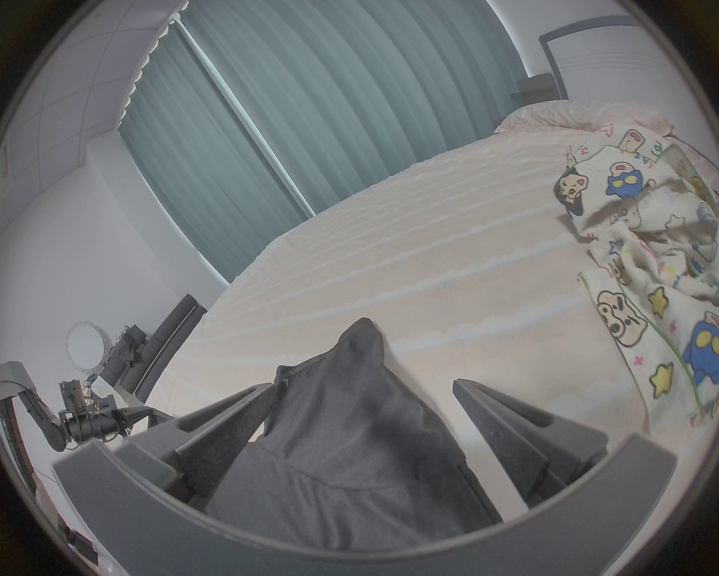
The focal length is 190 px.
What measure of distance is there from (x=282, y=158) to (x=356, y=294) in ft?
4.656

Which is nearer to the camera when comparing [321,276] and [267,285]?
[321,276]

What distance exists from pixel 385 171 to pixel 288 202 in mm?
777

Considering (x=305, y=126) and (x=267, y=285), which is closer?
(x=267, y=285)

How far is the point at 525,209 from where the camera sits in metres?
0.209

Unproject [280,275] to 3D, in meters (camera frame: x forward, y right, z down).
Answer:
(0.552, -0.233, -0.038)

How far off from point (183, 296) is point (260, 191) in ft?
4.844

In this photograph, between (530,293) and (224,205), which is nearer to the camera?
(530,293)

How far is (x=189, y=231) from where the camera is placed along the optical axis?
1728mm

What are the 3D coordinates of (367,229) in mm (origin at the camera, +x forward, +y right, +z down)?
(450, 20, -139)

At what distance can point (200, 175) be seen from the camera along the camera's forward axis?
1.308 meters

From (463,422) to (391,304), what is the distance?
0.463 feet

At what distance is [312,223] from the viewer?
94.5 cm

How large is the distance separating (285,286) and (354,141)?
3.662 feet

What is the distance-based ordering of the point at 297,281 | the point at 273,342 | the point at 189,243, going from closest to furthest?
1. the point at 273,342
2. the point at 297,281
3. the point at 189,243

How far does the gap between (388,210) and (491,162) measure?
0.315m

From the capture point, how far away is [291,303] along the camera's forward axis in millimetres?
365

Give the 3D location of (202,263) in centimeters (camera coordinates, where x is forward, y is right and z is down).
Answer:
(191.2, -186.5, -28.8)

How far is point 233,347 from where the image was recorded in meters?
0.362

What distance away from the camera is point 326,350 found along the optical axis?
21.8 centimetres

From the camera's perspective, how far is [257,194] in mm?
1405

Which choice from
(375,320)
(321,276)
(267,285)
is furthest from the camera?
(267,285)

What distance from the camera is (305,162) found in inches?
46.81
